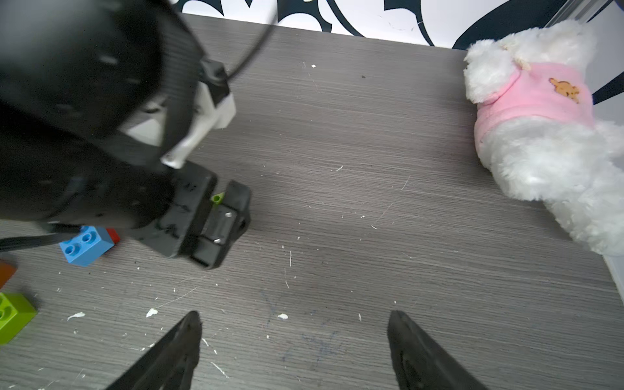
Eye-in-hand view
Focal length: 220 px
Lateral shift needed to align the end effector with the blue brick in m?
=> left by 0.215 m
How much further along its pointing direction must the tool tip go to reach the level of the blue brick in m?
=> 0.114 m
